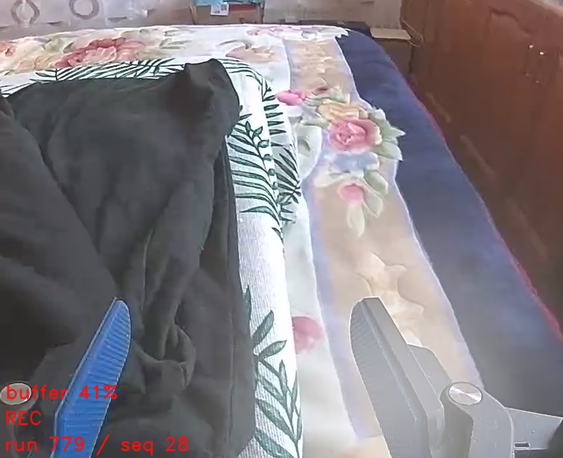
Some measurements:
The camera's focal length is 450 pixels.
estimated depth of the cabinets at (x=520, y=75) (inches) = 48
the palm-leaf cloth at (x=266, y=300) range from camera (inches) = 9
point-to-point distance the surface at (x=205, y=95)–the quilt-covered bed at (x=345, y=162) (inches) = 20
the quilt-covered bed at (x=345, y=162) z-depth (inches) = 32
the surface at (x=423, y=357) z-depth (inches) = 4
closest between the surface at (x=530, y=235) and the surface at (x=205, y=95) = surface at (x=205, y=95)
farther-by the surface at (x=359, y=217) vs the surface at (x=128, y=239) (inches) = 19
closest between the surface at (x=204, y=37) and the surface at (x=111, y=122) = surface at (x=111, y=122)
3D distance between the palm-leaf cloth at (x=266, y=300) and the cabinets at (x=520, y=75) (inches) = 53
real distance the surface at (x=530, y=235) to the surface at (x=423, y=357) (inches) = 55
